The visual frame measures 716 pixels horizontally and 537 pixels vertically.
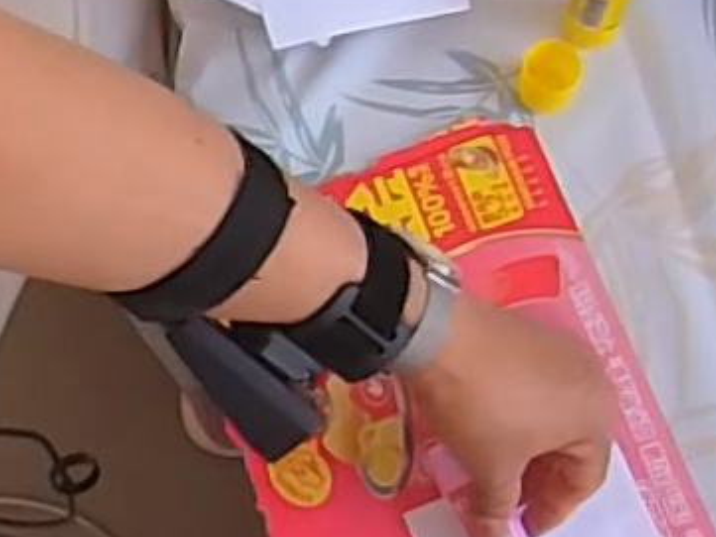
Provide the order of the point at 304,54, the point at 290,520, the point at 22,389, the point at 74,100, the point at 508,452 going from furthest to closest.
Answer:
1. the point at 22,389
2. the point at 304,54
3. the point at 290,520
4. the point at 508,452
5. the point at 74,100

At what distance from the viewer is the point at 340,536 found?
22.08 inches

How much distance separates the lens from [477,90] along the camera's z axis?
0.636m

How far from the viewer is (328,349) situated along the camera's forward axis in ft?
1.390

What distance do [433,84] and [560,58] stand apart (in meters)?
0.068

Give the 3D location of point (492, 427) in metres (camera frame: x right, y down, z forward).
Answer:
(0.053, 0.062, 0.460)

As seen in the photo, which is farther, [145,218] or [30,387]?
[30,387]

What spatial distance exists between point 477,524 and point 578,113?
232mm

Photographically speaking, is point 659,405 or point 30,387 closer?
point 659,405

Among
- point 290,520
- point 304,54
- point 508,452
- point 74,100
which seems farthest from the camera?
point 304,54

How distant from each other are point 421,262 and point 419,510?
0.178 meters

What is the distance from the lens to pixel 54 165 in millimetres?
340

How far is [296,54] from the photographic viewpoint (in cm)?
62.7

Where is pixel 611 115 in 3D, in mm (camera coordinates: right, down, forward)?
(134, -80, 632)

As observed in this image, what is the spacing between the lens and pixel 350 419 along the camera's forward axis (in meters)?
0.578

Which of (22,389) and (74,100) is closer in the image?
(74,100)

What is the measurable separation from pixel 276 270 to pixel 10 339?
668mm

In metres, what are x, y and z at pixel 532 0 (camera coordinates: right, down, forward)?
(0.093, -0.142, 0.638)

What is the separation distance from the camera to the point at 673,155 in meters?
0.624

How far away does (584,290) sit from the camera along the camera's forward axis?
0.596m

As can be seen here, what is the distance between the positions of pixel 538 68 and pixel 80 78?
13.09 inches

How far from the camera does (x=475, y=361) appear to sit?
43.8cm

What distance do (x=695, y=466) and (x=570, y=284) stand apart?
4.27 inches
